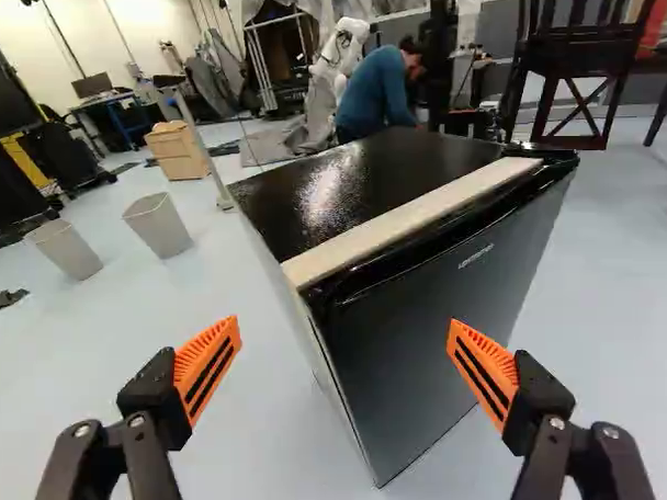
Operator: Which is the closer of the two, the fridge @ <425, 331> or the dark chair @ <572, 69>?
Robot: The fridge is closer to the camera.
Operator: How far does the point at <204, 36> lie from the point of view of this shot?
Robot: Approximately 6587 mm.
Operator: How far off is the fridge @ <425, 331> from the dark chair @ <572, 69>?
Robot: Best guess: 1953 mm.
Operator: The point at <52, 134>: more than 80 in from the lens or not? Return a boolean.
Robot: true
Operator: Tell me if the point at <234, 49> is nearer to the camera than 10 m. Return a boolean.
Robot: true
